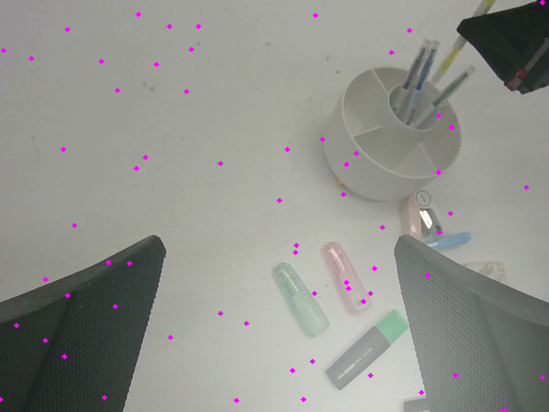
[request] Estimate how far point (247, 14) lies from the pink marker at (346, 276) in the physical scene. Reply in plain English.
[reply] The pink marker at (346, 276) and point (247, 14) sit about 40.7 centimetres from each other.
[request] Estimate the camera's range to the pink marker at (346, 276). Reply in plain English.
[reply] The estimated depth of the pink marker at (346, 276) from the camera is 43.5 centimetres.
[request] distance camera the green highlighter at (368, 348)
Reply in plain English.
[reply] The green highlighter at (368, 348) has a depth from the camera of 40.6 centimetres.
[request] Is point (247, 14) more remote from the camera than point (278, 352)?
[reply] yep
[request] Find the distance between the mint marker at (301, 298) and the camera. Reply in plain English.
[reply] Looking through the camera, the mint marker at (301, 298) is about 41.6 centimetres away.
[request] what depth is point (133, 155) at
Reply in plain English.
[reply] Seen from the camera, point (133, 155) lies at a depth of 45.3 centimetres.
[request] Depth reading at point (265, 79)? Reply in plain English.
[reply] Measured from the camera, point (265, 79) is 53.0 centimetres away.
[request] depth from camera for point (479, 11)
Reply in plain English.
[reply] From where the picture was taken, point (479, 11) is about 35.0 centimetres away.
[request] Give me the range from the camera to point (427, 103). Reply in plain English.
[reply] Seen from the camera, point (427, 103) lies at a depth of 42.1 centimetres.
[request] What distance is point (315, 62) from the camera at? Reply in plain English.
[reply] Point (315, 62) sits 55.9 centimetres from the camera.
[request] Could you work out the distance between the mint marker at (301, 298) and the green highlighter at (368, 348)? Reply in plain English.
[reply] The Euclidean distance from the mint marker at (301, 298) to the green highlighter at (368, 348) measures 8.7 centimetres.
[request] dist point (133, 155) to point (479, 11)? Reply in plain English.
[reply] The estimated distance from point (479, 11) to point (133, 155) is 39.3 centimetres.
